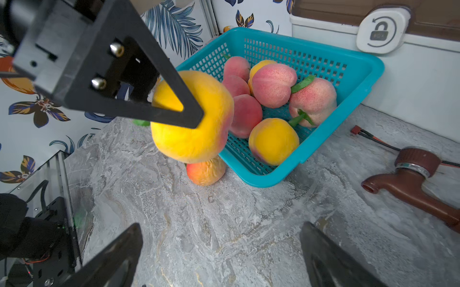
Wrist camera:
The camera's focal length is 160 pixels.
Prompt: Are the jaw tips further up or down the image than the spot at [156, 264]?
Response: In the image, the jaw tips appear further up.

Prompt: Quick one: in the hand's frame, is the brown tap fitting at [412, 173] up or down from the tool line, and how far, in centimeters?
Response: The gripper should go 4.3 centimeters down.

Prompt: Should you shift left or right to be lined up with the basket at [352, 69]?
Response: Right for the basket at [352, 69].

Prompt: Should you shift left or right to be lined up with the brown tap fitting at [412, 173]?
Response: Right for the brown tap fitting at [412, 173].

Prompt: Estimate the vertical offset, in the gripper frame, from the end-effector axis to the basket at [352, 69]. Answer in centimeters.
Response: The gripper should go 6.9 centimeters up.

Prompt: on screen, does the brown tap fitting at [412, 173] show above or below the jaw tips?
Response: The brown tap fitting at [412, 173] appears above the jaw tips in the image.

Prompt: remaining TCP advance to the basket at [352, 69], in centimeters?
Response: Something like 21.7 centimeters.

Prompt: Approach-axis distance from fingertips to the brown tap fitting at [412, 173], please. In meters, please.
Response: Roughly 0.110 meters.

